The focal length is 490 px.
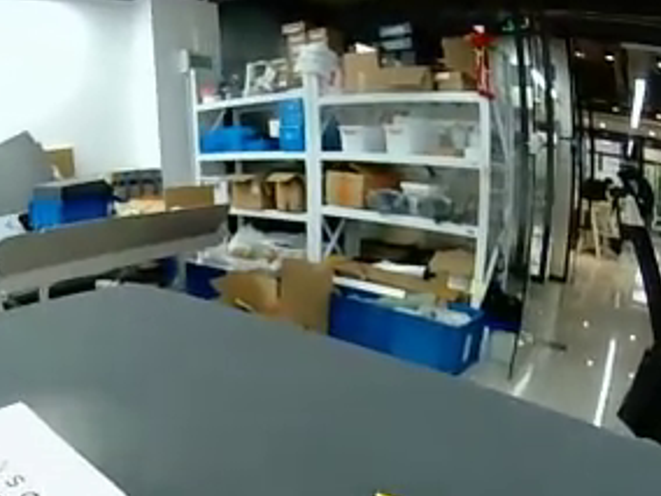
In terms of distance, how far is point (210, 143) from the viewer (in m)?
3.879

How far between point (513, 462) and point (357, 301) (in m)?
2.261

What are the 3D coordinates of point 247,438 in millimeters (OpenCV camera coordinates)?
(-75, 183, 442)

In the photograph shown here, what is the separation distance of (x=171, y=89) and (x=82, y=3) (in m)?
1.088

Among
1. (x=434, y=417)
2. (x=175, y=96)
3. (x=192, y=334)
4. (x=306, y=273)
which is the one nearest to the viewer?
(x=434, y=417)

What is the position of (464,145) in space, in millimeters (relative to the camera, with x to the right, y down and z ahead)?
(835, -632, 2889)

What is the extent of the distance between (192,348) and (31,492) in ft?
1.305

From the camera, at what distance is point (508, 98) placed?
8.622 ft

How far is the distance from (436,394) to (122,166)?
3.807 metres

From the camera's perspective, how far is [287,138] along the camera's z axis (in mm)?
3363

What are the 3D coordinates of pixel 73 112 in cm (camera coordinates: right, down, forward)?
(-193.5, -114.9, 340.5)

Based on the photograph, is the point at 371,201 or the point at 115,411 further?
the point at 371,201

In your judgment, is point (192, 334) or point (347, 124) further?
point (347, 124)

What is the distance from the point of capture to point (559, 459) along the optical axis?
42.8 centimetres

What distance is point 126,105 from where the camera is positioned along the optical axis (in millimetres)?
3785

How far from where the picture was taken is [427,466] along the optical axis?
415 mm

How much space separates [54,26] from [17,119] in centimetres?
85.7

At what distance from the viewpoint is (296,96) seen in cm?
324.1

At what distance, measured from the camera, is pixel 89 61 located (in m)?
3.468

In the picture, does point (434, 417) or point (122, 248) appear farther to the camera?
point (122, 248)

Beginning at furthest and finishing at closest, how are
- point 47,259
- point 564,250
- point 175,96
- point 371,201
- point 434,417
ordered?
1. point 564,250
2. point 175,96
3. point 371,201
4. point 47,259
5. point 434,417

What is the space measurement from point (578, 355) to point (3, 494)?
123.35 inches

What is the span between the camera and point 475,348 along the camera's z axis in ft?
8.309
